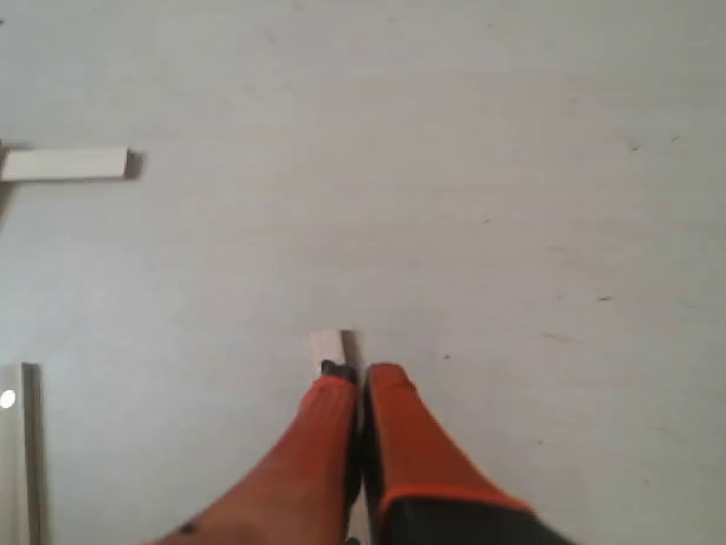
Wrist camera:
Query: what depth is the spot at pixel (268, 397) at
(in millimeters) A rough figure will do.
Result: 284mm
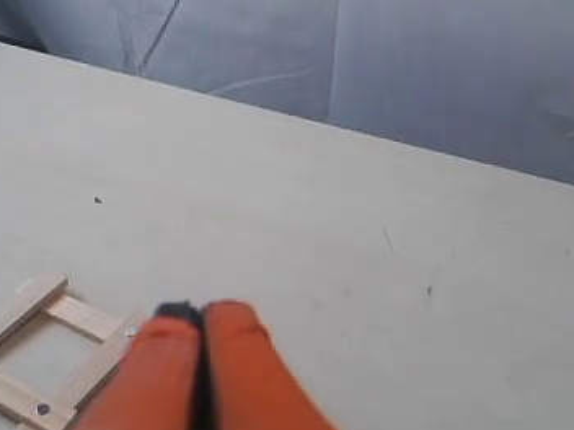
Query: what depth is the spot at pixel (22, 114) at
(in millimeters) A rough figure will do.
Result: 724mm
